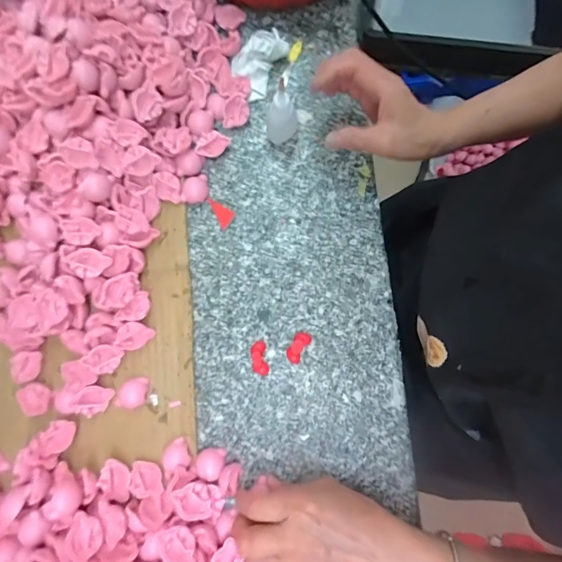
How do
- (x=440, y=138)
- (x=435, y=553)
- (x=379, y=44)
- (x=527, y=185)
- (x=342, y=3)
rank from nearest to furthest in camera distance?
1. (x=527, y=185)
2. (x=435, y=553)
3. (x=440, y=138)
4. (x=342, y=3)
5. (x=379, y=44)

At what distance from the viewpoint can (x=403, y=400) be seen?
362 mm

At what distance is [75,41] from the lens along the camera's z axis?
0.360 m

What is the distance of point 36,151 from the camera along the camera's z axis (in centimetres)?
37.5

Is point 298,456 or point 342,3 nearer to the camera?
point 298,456

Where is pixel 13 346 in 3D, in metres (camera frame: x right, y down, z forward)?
(-0.268, 0.066, 0.369)

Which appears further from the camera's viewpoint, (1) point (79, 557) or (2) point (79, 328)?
(2) point (79, 328)

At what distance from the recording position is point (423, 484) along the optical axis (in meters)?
0.448

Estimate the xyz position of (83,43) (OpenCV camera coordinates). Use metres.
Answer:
(-0.194, -0.233, 0.363)

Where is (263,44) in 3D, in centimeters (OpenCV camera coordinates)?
(-1.9, -26.2, 40.9)

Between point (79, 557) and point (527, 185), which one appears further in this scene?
point (79, 557)

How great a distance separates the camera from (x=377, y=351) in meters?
0.372

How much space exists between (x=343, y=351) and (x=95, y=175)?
30.4 cm

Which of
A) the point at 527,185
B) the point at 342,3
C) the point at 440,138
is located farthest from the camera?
the point at 342,3

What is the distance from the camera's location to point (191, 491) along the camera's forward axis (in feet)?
1.088

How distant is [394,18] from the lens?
129.9 cm

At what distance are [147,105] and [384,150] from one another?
0.803ft

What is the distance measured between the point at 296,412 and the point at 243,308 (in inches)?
4.60

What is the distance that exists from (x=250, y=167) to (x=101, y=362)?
0.256m

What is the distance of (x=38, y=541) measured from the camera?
1.051 feet

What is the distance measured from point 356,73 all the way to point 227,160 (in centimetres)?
16.3

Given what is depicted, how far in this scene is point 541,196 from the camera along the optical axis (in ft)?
0.749

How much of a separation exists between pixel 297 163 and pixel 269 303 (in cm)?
16.0
